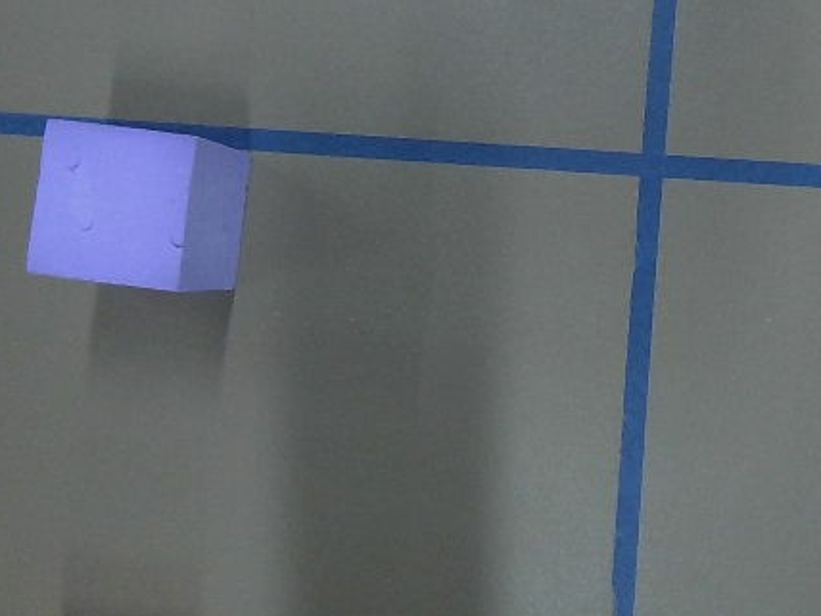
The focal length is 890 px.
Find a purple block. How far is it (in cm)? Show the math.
Position in the image: (139, 208)
Endpoints: (37, 195), (242, 221)
Size in the image = √((242 − 37)² + (221 − 195)²) = 207 px
Real size ≈ 8.0 cm
Distance = focal length × real size ÷ size in the image = 890 × 8.0 ÷ 207 = 34.4 cm
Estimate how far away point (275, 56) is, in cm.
40.0
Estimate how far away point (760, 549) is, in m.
0.38
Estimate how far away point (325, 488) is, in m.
0.39
